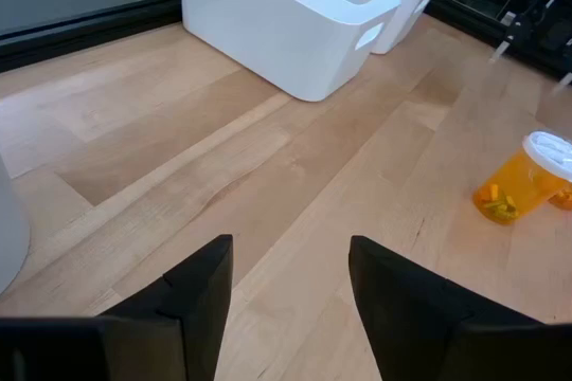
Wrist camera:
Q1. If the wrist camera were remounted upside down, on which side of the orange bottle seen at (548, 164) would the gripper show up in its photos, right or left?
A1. right

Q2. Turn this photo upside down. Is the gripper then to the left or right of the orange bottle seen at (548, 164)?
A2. right

